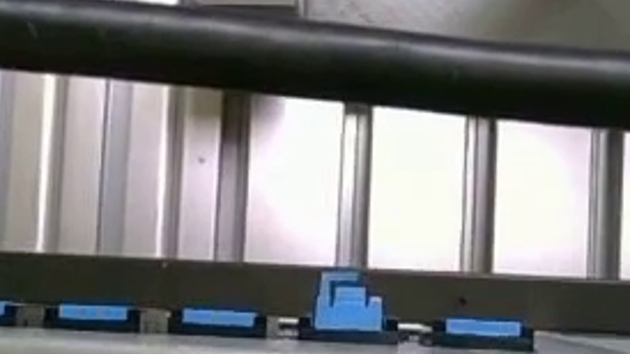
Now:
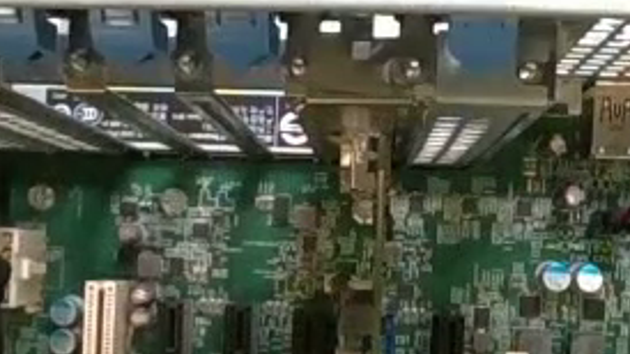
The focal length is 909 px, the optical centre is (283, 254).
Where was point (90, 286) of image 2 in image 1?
out of view
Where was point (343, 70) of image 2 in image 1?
out of view
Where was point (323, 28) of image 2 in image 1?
out of view
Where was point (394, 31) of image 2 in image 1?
out of view
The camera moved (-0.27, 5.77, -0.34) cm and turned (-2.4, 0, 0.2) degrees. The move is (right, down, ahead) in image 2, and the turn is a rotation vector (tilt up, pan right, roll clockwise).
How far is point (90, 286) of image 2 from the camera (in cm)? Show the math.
Match in image 1: out of view, so can't triangulate
Depth by eye ≈ 26.7 cm
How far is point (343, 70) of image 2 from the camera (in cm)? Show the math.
Match in image 1: out of view, so can't triangulate
Depth by eye ≈ 16.4 cm
